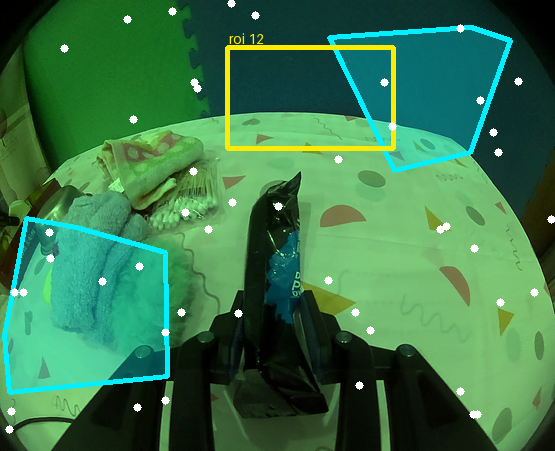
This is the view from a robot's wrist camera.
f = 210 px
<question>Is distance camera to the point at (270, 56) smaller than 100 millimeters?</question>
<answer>No.</answer>
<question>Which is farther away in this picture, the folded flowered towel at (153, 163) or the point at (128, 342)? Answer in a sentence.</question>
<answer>Looking at the folded flowered towel at (153, 163) and the point at (128, 342), the one further back is the folded flowered towel at (153, 163).</answer>
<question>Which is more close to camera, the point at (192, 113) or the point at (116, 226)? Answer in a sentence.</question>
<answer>In this photo, of the point at (192, 113) and the point at (116, 226), the one closer to the camera is the point at (116, 226).</answer>
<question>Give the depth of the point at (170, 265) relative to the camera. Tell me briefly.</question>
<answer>The point at (170, 265) is at a depth of 119 millimeters.</answer>
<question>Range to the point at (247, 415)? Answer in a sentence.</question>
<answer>Along the camera's viewing axis, the point at (247, 415) is 73 millimeters out.</answer>
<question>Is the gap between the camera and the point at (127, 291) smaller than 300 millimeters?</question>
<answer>Yes.</answer>
